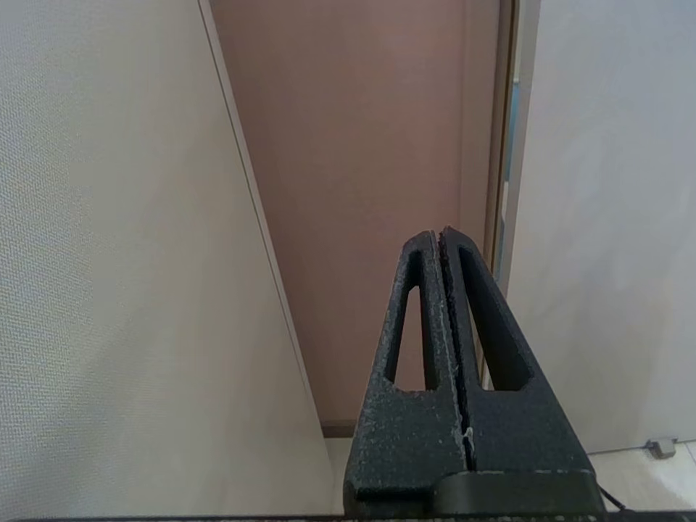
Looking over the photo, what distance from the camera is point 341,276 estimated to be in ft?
2.392

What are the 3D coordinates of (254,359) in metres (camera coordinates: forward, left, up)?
(0.487, 0.093, -0.099)

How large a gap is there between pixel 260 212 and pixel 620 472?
74.5 cm

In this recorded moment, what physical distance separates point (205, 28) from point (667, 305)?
2.081 feet

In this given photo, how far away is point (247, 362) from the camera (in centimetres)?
46.3

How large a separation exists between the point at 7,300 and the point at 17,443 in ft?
0.186

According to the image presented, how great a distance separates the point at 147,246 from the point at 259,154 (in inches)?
13.33

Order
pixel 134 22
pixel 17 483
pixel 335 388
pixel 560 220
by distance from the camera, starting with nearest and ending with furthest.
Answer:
pixel 17 483
pixel 134 22
pixel 560 220
pixel 335 388

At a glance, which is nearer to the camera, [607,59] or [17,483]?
[17,483]

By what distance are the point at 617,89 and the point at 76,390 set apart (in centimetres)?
49.0

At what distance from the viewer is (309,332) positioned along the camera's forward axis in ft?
2.647

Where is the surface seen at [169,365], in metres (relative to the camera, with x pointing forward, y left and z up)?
(0.317, 0.114, -0.068)

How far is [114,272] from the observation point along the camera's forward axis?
270mm

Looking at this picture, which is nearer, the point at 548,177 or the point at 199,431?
the point at 199,431

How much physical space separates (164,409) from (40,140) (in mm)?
171

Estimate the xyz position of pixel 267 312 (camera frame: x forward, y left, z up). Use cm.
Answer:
(54.6, 8.9, -5.7)

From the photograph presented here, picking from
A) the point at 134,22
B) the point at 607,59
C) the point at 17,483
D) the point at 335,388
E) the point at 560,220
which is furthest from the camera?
the point at 335,388

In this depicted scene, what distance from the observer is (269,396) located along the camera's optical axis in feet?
1.712

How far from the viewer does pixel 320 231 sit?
68.3 cm

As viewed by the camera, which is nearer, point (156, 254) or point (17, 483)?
point (17, 483)

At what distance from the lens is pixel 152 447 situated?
292 millimetres

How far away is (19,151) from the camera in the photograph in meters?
0.212

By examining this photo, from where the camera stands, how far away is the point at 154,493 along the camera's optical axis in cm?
29.0
